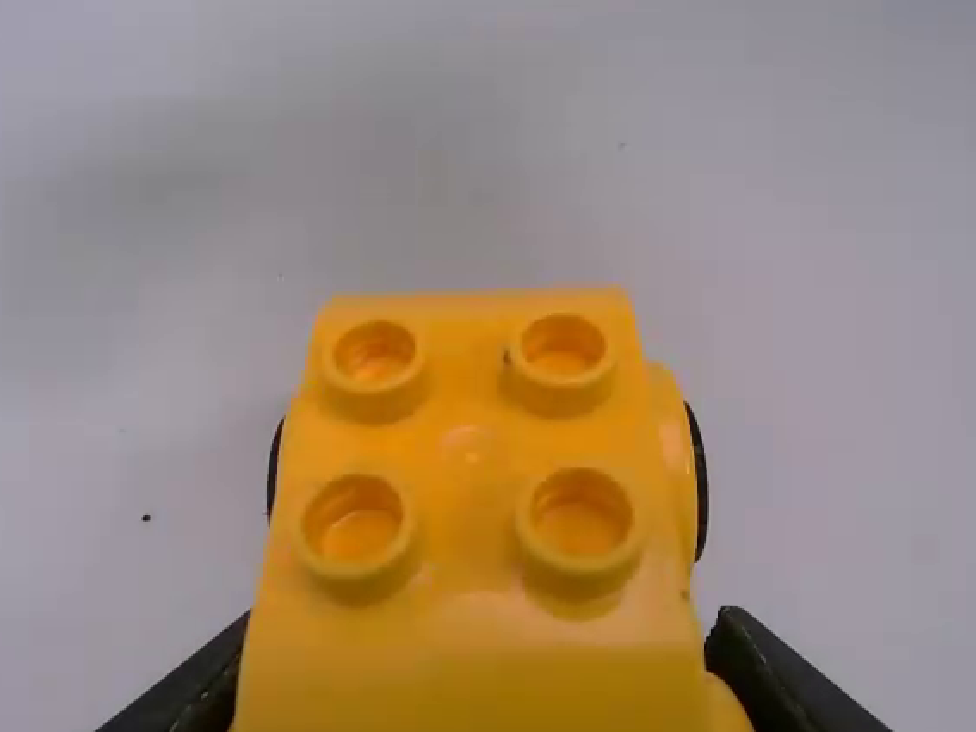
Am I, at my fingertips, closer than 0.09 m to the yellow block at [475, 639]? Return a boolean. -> true
